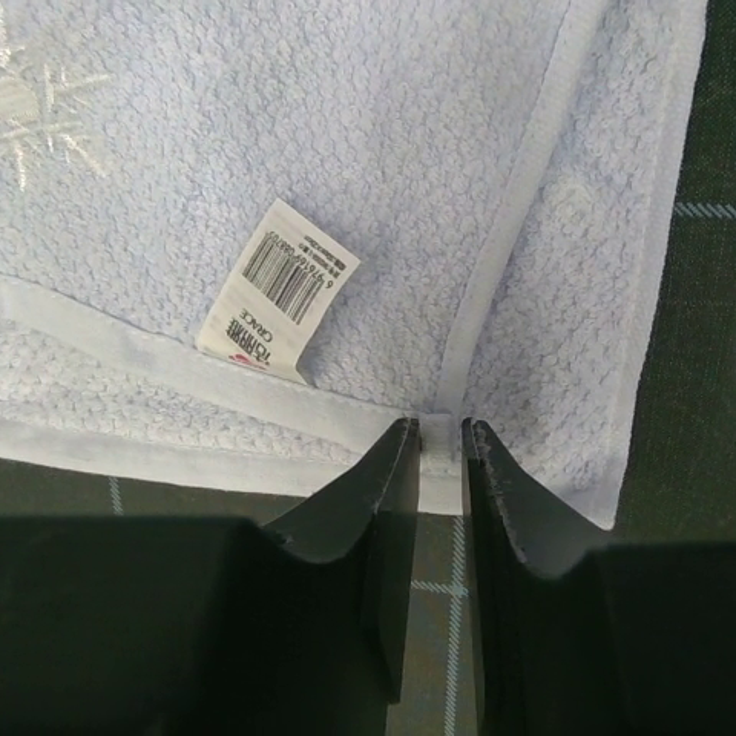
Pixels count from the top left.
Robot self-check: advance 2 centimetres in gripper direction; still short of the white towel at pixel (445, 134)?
Yes

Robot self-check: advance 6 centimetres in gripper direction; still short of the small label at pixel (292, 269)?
No

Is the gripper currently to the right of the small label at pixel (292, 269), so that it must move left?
Yes

